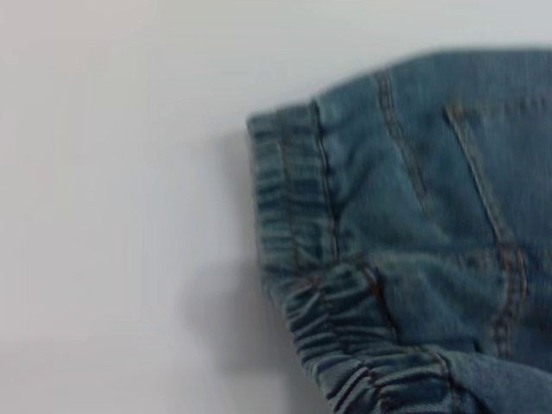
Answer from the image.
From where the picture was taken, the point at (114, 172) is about 31.8 cm away.
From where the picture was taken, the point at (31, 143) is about 32.6 cm away.
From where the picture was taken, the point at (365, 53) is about 37.7 cm away.
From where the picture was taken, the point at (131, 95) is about 34.9 cm away.
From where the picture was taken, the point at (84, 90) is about 35.0 cm away.
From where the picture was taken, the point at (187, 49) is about 37.1 cm away.
